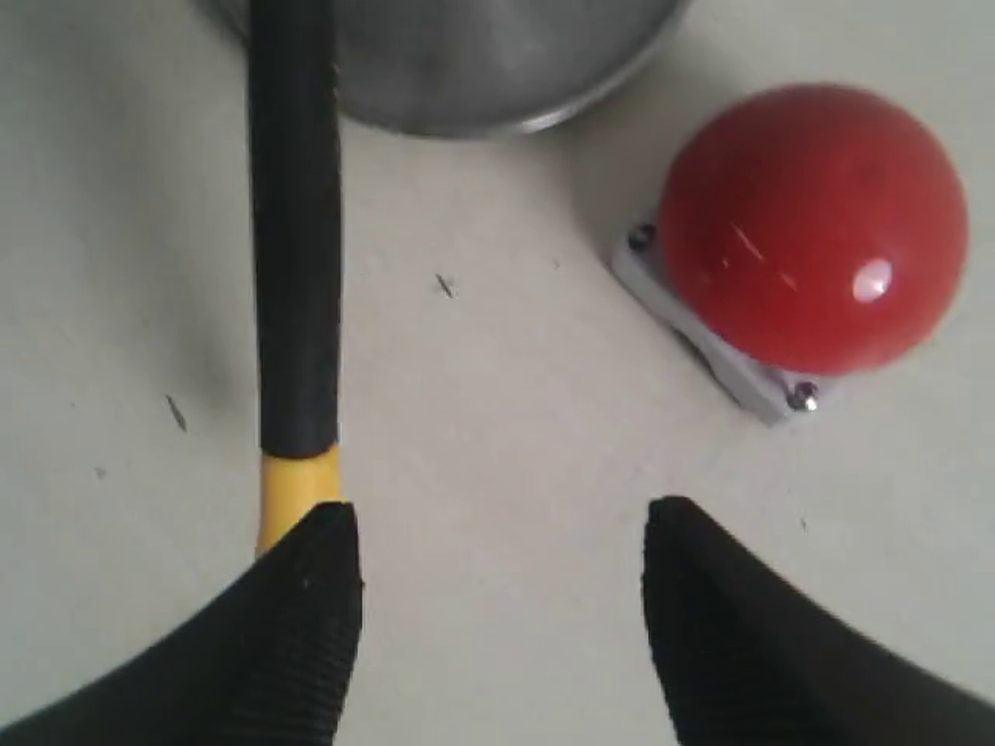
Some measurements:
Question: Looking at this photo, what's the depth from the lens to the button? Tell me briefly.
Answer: The camera is 211 millimetres from the button.

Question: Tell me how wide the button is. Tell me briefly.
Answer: My estimate is 87 millimetres.

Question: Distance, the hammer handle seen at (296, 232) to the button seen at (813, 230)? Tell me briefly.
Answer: Roughly 138 millimetres in a straight line.

